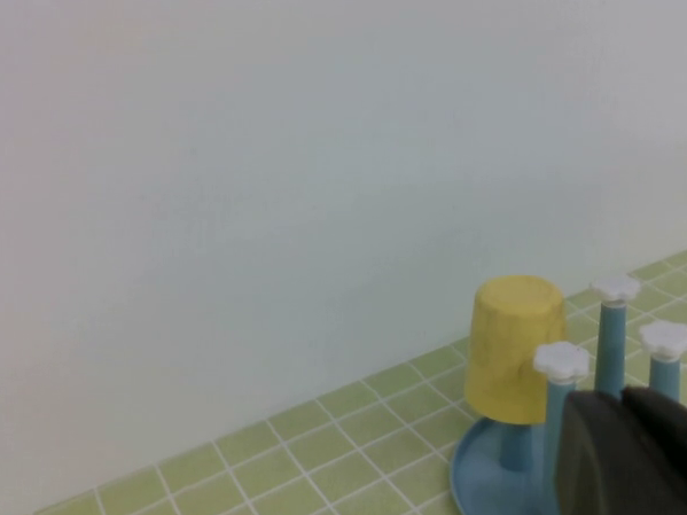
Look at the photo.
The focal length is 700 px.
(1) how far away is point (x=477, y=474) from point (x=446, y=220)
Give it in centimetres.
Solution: approximately 22.0 centimetres
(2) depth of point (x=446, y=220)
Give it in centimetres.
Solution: approximately 62.0 centimetres
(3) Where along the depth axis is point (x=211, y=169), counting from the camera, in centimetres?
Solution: approximately 49.5 centimetres
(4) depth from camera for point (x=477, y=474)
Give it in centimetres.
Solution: approximately 51.4 centimetres
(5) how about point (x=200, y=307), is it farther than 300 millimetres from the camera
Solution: yep
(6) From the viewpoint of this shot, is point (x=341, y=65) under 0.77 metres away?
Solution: yep
